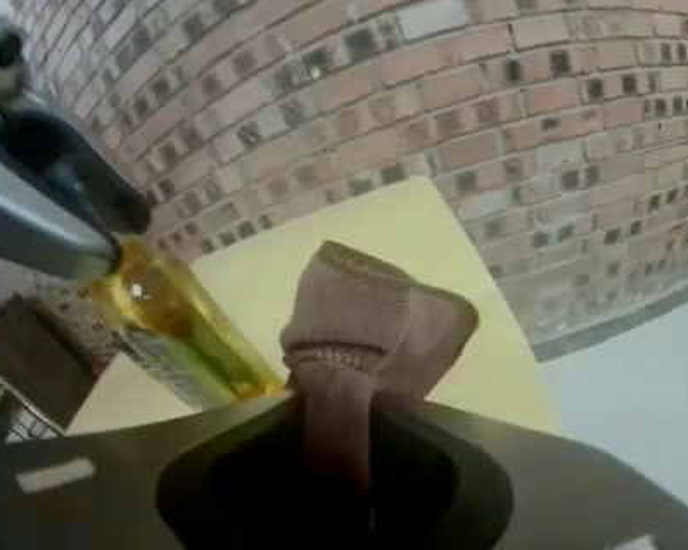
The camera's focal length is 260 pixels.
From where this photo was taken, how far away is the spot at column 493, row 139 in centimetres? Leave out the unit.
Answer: 41.2
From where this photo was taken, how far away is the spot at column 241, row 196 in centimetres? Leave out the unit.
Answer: 53.8
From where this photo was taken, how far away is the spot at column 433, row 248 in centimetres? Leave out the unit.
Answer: 28.0
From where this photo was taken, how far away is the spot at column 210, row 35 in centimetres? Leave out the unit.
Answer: 33.5
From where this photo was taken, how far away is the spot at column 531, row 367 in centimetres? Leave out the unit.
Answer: 13.9
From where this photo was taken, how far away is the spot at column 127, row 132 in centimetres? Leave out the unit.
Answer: 45.3
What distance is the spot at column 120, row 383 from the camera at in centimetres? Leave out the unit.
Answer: 31.4
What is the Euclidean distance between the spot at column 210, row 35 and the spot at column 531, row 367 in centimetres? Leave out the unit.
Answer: 64.4
